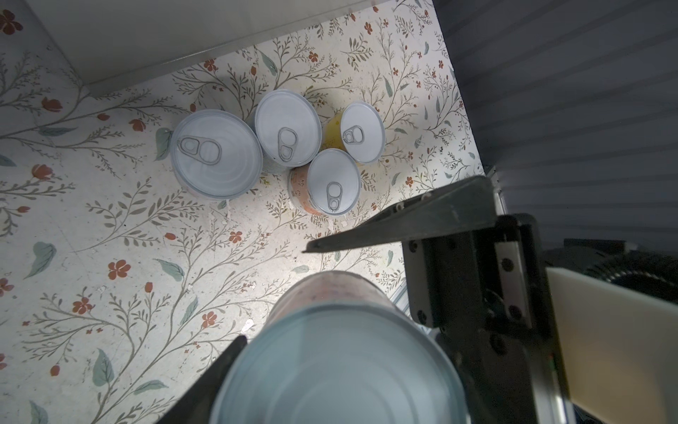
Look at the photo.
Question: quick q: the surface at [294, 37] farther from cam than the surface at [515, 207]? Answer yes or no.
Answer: No

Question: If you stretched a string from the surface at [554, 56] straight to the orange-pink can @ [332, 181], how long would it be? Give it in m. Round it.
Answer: 0.51

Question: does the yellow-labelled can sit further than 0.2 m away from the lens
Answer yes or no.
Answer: Yes

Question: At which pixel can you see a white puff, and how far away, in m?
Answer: Can't see any white puff

